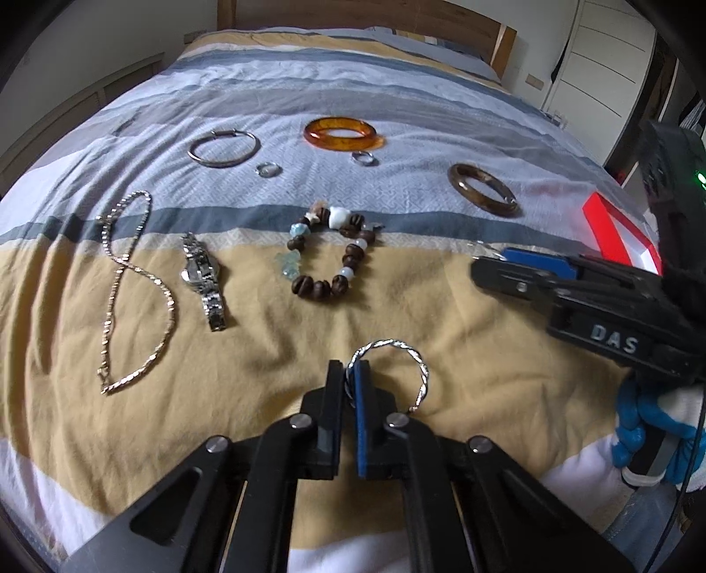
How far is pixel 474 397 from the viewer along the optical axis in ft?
0.37

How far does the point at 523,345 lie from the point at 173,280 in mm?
208

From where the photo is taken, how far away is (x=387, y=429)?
7.4 centimetres

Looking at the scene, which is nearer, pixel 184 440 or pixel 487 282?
pixel 184 440

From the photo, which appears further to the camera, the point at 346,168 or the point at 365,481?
the point at 346,168

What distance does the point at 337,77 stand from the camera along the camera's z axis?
426 mm

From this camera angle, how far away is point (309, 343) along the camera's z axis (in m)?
0.12

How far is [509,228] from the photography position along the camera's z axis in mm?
200

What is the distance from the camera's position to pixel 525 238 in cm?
19.7

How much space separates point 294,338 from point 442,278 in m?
0.09

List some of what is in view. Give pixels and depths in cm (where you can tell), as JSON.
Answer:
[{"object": "beaded bracelet", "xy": [329, 256]}, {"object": "dark brown bangle", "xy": [483, 187]}, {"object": "red box", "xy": [618, 229]}, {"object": "bed", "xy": [247, 362], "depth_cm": 11.6}, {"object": "amber bangle", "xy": [342, 132]}, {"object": "silver wristwatch", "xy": [203, 278], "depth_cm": 13.7}]

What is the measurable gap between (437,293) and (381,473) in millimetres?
110

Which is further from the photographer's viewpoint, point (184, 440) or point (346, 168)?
point (346, 168)

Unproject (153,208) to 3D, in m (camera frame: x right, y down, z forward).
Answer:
(-0.150, -0.068, 0.160)

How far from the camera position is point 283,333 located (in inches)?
4.95

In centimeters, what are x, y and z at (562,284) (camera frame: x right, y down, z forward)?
(9.3, -0.5, 9.1)

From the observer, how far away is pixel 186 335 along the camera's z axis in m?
0.12

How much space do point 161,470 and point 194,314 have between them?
8.2cm
